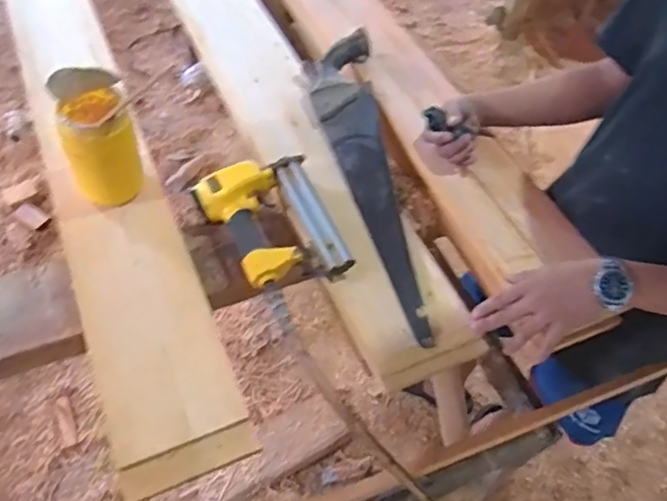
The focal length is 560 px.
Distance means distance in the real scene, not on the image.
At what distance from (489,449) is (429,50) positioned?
2.126 metres

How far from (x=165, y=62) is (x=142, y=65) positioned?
94 mm

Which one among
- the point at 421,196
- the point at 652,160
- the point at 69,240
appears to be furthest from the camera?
the point at 421,196

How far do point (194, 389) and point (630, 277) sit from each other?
524 mm

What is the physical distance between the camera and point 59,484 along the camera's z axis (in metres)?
1.347

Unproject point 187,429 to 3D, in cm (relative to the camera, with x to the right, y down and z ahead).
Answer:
(-16.6, 20.3, 64.1)

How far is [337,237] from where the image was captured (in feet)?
2.494

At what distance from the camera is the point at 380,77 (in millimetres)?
987

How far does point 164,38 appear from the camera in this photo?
93.74 inches

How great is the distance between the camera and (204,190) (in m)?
0.806

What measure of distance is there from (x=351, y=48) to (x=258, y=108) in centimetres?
19.7

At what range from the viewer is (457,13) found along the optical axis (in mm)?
2683

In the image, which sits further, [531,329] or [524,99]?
[524,99]

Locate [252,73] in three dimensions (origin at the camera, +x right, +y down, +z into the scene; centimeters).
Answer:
(-14.5, -31.8, 101.3)

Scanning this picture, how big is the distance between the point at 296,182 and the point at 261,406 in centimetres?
85.1

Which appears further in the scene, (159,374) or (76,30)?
(76,30)

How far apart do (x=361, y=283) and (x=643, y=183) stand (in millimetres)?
373

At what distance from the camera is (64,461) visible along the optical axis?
4.526ft

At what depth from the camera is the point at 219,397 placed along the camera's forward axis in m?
0.660

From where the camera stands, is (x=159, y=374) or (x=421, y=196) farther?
(x=421, y=196)

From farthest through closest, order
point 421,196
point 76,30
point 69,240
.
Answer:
point 76,30 > point 421,196 > point 69,240

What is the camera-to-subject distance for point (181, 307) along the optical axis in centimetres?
73.3

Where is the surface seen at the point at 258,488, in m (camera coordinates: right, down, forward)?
(-0.179, 0.568, 1.345)
